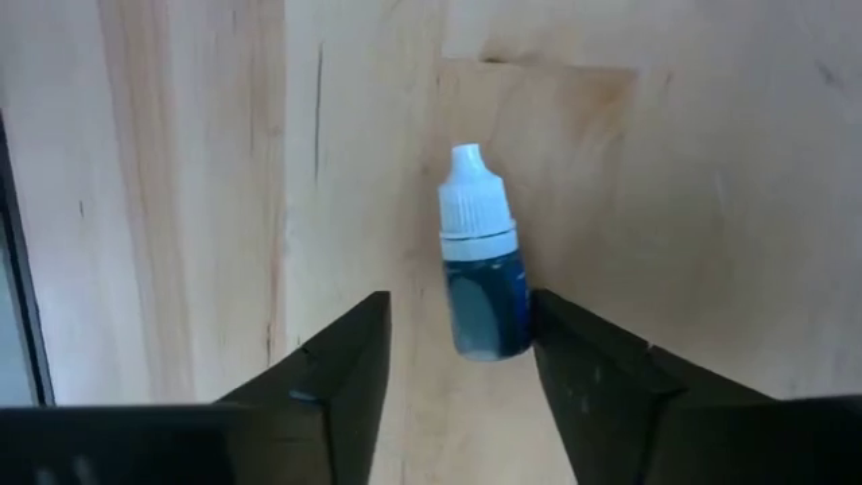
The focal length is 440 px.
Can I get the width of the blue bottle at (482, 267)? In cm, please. 1.6 centimeters.
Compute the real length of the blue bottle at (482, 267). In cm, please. 4.8 centimeters.
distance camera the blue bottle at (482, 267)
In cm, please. 9.1 centimeters.
